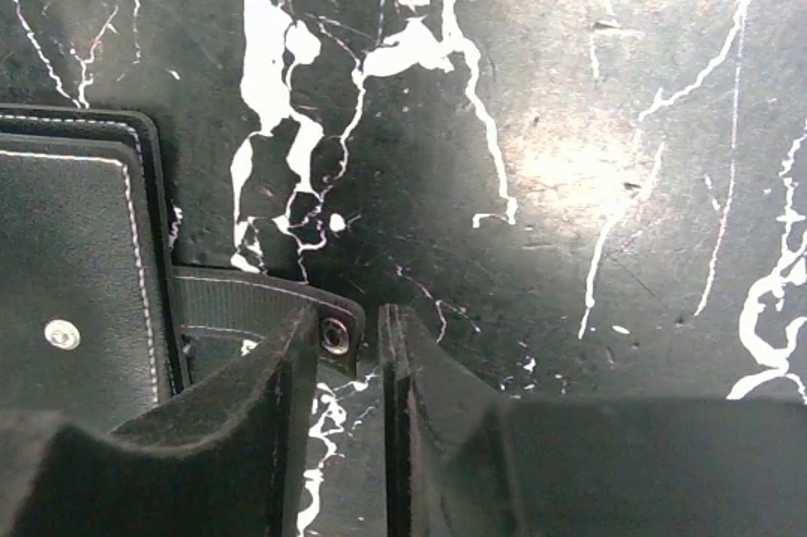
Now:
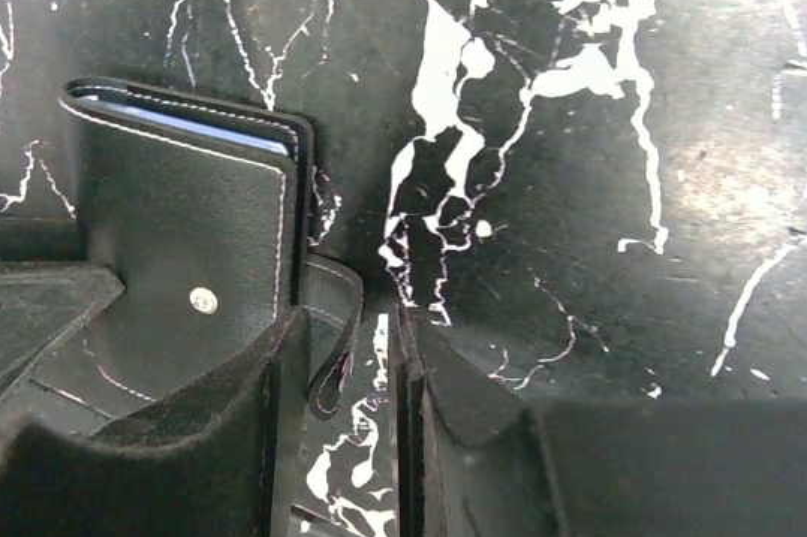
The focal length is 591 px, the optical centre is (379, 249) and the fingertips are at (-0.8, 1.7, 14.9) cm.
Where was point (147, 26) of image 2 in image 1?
out of view
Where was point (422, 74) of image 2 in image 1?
[248, 64]
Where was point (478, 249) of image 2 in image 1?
[335, 244]
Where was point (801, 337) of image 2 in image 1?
[650, 287]
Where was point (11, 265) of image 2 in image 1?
out of view
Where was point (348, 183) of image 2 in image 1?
[186, 191]
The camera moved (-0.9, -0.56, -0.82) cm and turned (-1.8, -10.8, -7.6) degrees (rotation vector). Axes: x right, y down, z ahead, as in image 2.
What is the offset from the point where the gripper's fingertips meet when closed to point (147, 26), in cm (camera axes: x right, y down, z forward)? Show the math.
Match in image 1: out of view, so can't triangulate
Estimated depth: about 15.9 cm
Right of the camera = (x - centre x) * depth / focal length = (147 - 379) * 15.9 / 591 = -6.2 cm
Down from the camera = (y - centre y) * depth / focal length = (26 - 249) * 15.9 / 591 = -6.0 cm
From the fingertips = (right, down, depth) - fingertips = (-6.2, -6.0, 15.9) - (-0.8, 1.7, 14.9) = (-5.4, -7.7, 1.0) cm
Would the fingertips close on that exact spot? no
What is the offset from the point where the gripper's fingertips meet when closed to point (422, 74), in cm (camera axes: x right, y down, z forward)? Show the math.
Match in image 1: (248, 64)
Lens distortion: small
With the camera's turn undone = (248, 64) rotated by (1.8, 10.8, 7.6) degrees = (387, 39)
Disparity in x = 387 - 422 = -35 px
Pixels from centre = 387 - 379 = 8 px
Depth = (focal length * move right - pixels from centre * move ahead) / disparity = (591 * (-0.9) - 8 * (-0.82)) / (-35) = (-531.9 - (-6.56)) / (-35) = -525.34 / (-35) = 15.0 cm
Right of the camera = (x - centre x) * depth / focal length = (422 - 379) * 15.0 / 591 = 1.1 cm
Down from the camera = (y - centre y) * depth / focal length = (74 - 249) * 15.0 / 591 = -4.4 cm
From the fingertips = (right, down, depth) - fingertips = (1.1, -4.4, 15.0) - (-0.8, 1.7, 14.9) = (1.9, -6.1, 0.1) cm
Would the fingertips close on that exact spot? no
